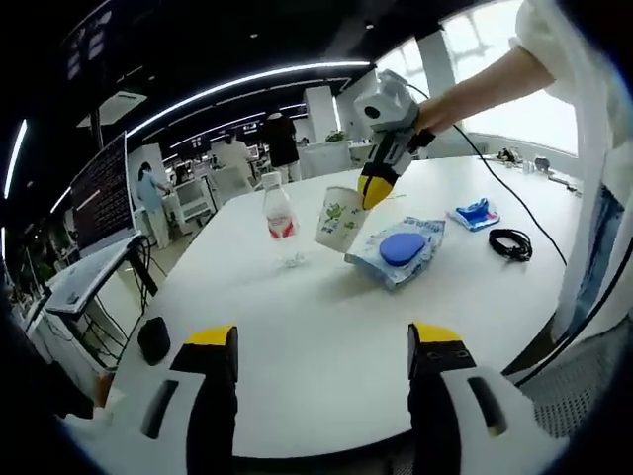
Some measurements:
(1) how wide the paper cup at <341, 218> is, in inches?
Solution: 2.3
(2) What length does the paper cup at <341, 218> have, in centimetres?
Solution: 8.8
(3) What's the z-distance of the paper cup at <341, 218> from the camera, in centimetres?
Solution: 28.5
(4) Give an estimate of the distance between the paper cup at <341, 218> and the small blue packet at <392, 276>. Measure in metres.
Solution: 0.117
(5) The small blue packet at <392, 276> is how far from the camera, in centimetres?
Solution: 29.9
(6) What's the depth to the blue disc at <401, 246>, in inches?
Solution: 14.4
